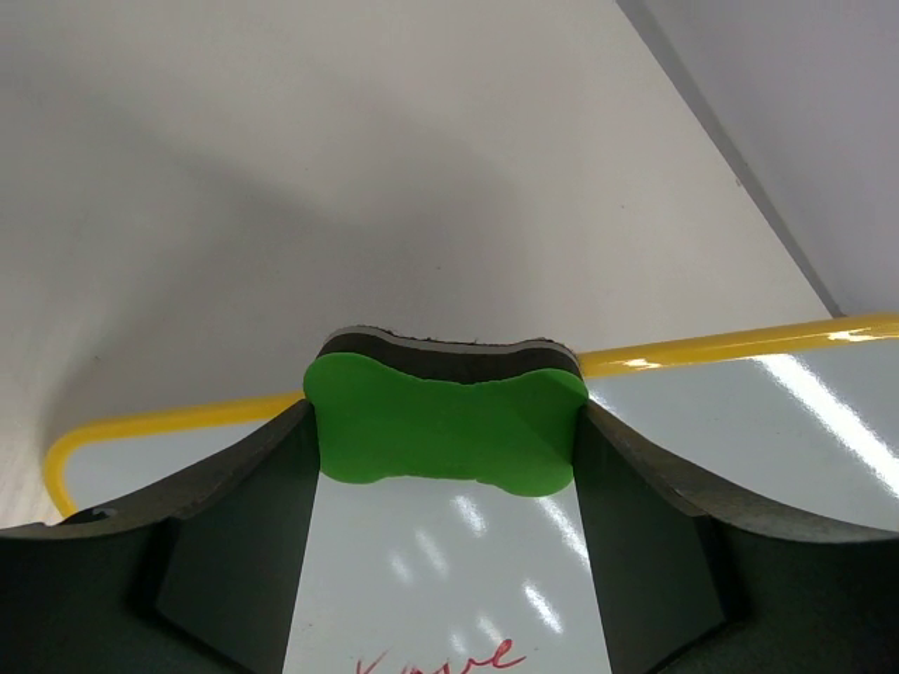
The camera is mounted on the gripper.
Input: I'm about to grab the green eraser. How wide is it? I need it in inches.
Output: 1.4
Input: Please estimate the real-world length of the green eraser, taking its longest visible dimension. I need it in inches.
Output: 2.5
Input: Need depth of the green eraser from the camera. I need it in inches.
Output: 5.2
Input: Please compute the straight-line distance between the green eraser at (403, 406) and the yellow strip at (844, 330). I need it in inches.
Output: 4.6
